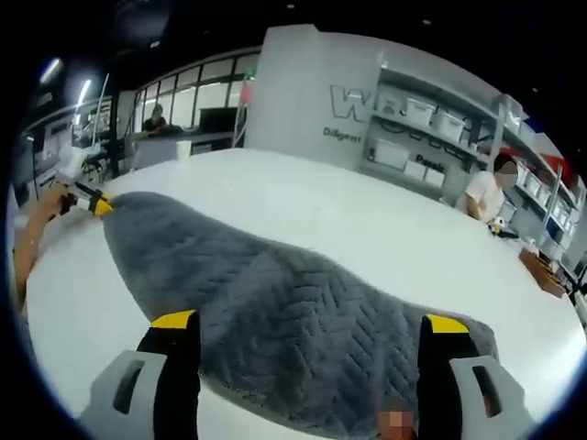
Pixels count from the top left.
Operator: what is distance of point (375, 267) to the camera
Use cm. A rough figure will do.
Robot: About 28 cm from the camera.
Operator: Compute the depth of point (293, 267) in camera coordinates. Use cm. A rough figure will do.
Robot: The depth is 24 cm.
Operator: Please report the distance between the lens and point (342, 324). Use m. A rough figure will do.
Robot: The camera is 0.15 m from point (342, 324).
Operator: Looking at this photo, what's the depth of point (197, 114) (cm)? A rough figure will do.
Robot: That's 337 cm.
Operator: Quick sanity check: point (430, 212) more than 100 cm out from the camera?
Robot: No
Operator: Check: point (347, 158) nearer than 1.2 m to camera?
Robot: No
